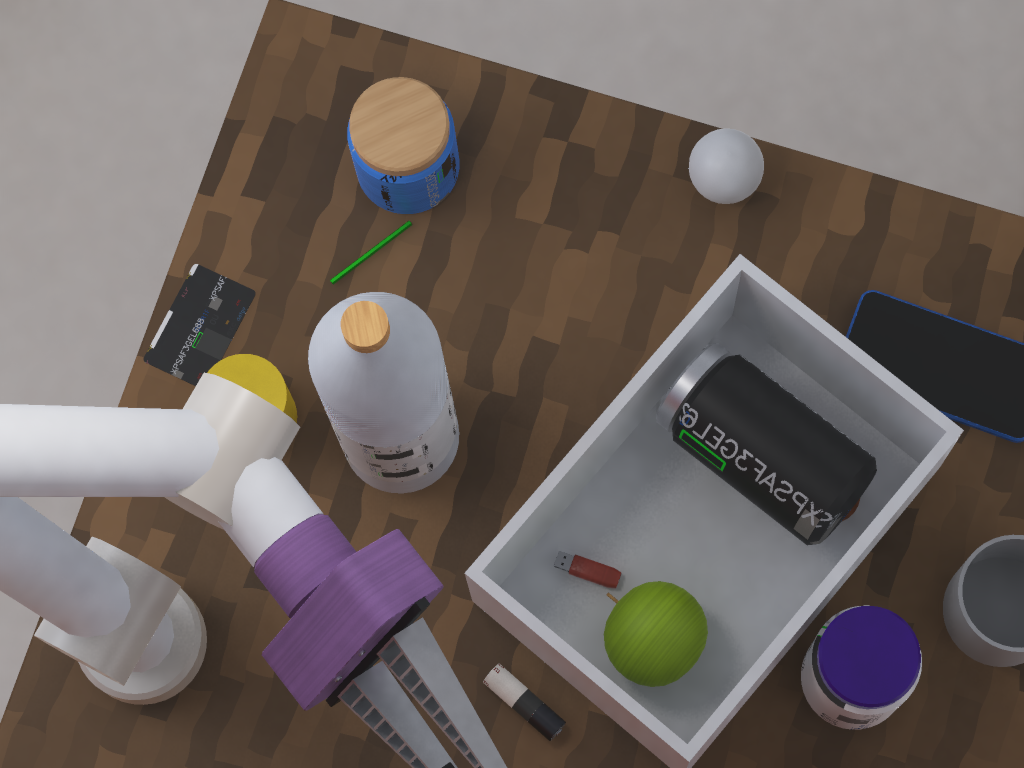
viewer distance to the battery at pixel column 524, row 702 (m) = 1.8
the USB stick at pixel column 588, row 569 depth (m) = 1.8
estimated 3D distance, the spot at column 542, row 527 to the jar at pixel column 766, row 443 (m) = 0.2
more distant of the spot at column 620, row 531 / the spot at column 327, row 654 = spot at column 620, row 531
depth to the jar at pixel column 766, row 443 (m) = 1.7
